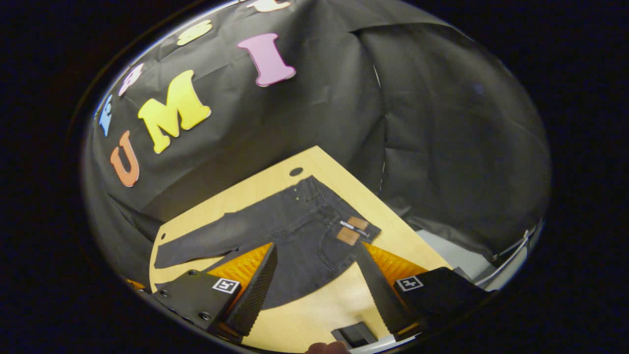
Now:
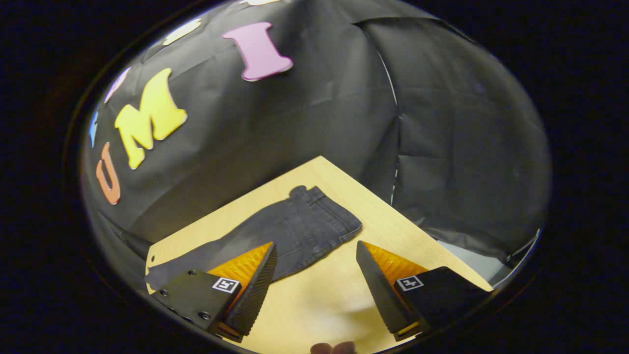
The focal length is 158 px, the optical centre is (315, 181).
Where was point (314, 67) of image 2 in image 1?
[314, 74]
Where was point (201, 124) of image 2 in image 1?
[223, 118]
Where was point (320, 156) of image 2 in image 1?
[316, 146]
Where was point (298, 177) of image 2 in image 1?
[298, 162]
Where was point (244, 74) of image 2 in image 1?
[258, 81]
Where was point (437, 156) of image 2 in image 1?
[419, 150]
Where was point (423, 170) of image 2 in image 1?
[407, 162]
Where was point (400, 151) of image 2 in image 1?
[386, 144]
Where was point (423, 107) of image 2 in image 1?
[407, 107]
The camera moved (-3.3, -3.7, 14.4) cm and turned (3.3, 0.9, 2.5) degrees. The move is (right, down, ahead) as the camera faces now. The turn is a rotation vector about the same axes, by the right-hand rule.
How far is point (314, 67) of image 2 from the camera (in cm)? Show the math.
In image 1: (314, 74)
Lens distortion: too large to triangulate
Depth by eye ~ 40.9 cm
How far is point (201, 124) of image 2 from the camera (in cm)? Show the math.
In image 1: (223, 118)
Lens distortion: too large to triangulate
Depth by eye ~ 35.6 cm
